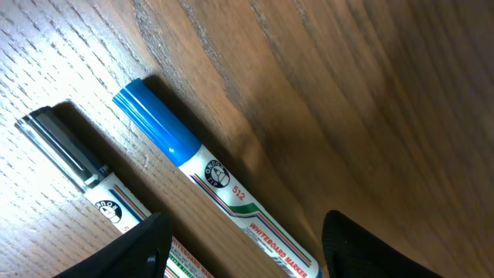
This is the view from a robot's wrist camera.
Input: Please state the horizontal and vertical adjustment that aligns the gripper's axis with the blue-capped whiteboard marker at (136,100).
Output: Move 4.3 centimeters to the left and 4.4 centimeters up.
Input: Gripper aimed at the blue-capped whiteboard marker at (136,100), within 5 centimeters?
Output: No
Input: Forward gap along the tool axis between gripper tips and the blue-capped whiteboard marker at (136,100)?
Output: 2.4 centimeters ahead.
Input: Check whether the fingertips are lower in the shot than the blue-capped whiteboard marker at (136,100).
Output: Yes.
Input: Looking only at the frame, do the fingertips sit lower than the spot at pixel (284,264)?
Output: No.
